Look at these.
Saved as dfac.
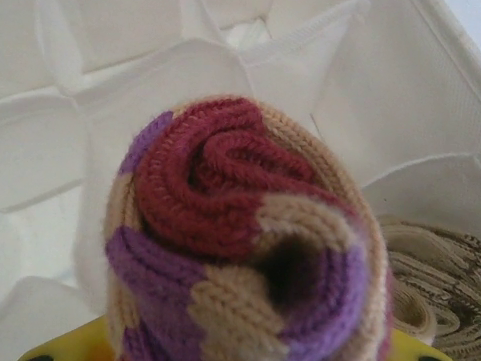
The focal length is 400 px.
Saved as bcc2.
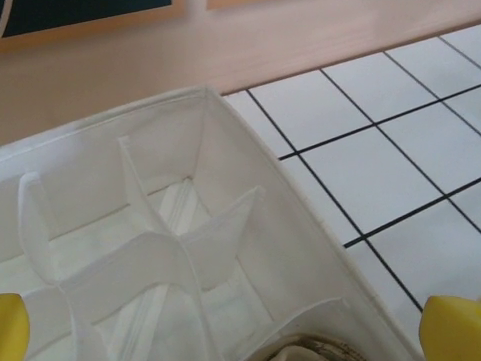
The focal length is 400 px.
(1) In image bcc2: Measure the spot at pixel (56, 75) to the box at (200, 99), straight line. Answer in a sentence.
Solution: The actual distance between the spot at pixel (56, 75) and the box at (200, 99) is close to 130 mm.
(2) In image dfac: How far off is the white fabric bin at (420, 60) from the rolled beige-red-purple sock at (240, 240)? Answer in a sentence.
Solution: The distance of the rolled beige-red-purple sock at (240, 240) from the white fabric bin at (420, 60) is about 133 mm.
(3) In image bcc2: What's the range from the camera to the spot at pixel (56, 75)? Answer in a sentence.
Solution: From the lens, the spot at pixel (56, 75) is about 306 mm away.
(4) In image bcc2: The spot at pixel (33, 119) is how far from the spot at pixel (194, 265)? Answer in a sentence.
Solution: As the crow flies, the spot at pixel (194, 265) to the spot at pixel (33, 119) is 193 mm.
